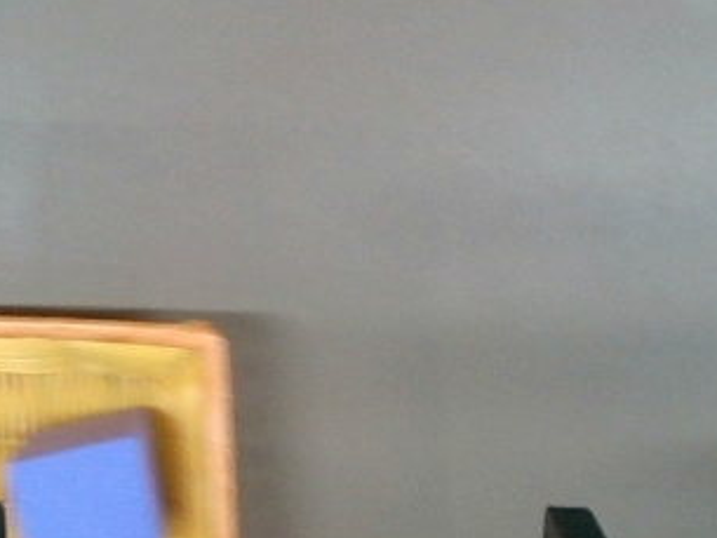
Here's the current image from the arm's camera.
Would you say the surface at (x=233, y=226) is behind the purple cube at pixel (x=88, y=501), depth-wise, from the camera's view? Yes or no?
Yes.
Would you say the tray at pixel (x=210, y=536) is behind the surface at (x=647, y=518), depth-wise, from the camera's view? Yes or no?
No.
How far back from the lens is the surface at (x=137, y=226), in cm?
48.0 cm.
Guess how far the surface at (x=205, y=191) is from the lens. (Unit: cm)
48.3 cm.
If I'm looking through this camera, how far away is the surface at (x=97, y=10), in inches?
18.5 in.
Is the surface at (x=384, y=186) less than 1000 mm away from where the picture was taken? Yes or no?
Yes.
